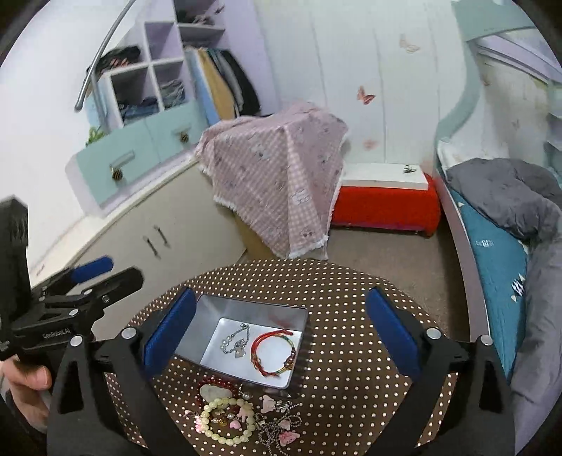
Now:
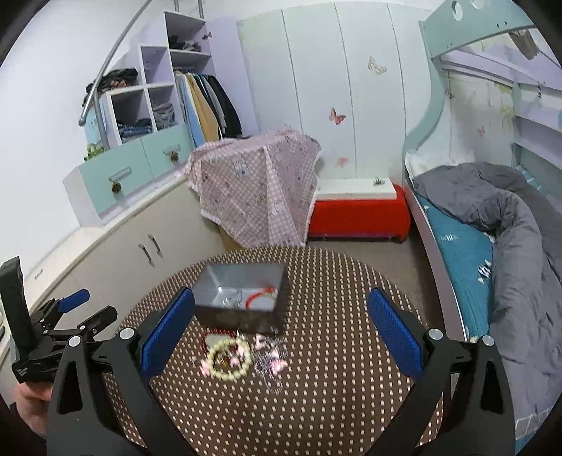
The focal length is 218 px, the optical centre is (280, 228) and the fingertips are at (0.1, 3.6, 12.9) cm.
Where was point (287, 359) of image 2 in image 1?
[299, 431]
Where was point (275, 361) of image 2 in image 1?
[284, 434]
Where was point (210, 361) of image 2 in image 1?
[205, 420]
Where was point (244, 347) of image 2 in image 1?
[247, 410]
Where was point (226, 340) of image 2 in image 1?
[225, 399]
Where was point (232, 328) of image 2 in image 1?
[233, 380]
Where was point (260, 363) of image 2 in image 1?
[266, 432]
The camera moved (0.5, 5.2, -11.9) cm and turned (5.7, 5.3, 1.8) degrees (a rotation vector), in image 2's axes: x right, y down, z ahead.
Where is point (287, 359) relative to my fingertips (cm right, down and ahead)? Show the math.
Same point in image 1: (299, 431)
Lens distortion: too large to triangulate
Estimated depth ≈ 25.4 cm
Right of the camera ≈ 0.9 cm
Down from the camera ≈ 17.7 cm
Offset = (right, down, depth) − fingertips = (0.9, 17.7, 25.4) − (0.1, 3.6, 12.9) = (0.8, 14.1, 12.5) cm
If I closed now, would that point be between the fingertips? no
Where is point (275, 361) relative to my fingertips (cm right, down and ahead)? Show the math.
Same point in image 1: (284, 434)
Lens distortion: too large to triangulate
Estimated depth ≈ 25.0 cm
Right of the camera ≈ -0.7 cm
Down from the camera ≈ 17.7 cm
Offset = (right, down, depth) − fingertips = (-0.7, 17.7, 25.0) − (0.1, 3.6, 12.9) = (-0.8, 14.1, 12.1) cm
If I closed now, would that point be between the fingertips? no
